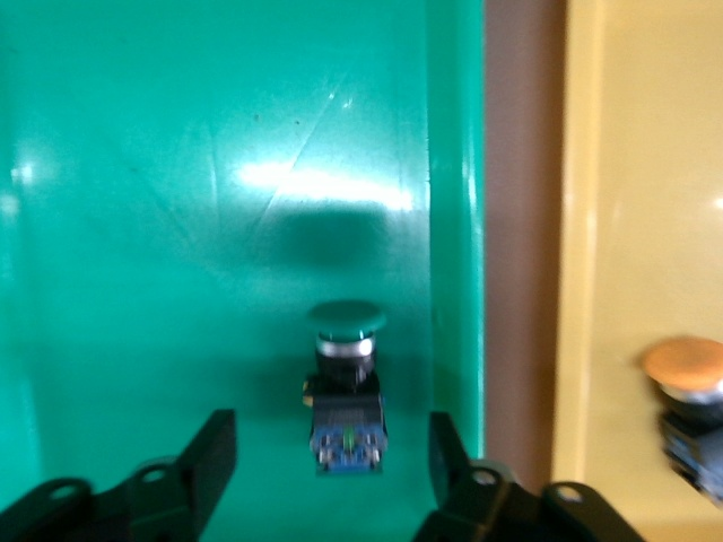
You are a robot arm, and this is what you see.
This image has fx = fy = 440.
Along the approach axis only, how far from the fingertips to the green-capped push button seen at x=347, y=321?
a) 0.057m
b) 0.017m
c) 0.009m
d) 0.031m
a)
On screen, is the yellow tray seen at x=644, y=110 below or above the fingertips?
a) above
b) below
a)
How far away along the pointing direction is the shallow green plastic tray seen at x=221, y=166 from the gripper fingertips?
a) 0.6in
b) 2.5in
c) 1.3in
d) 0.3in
b)
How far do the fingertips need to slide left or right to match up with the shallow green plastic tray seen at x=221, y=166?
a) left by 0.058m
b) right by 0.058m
a)
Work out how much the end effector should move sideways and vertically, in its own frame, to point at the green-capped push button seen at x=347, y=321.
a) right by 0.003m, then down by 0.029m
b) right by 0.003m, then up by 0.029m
b)
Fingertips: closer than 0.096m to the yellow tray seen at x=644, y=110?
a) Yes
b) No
b)
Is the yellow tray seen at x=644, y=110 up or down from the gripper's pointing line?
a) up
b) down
a)
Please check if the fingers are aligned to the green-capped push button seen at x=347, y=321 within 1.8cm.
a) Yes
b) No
b)
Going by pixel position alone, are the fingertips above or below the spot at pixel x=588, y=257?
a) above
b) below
b)
